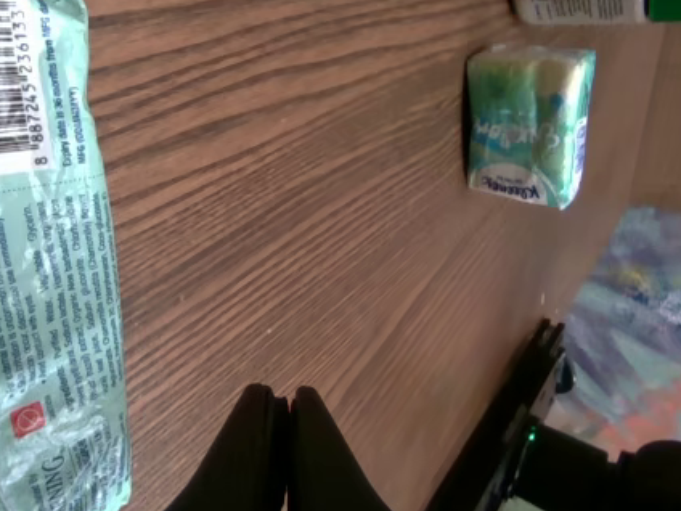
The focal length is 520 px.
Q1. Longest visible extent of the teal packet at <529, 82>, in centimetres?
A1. around 7 centimeters

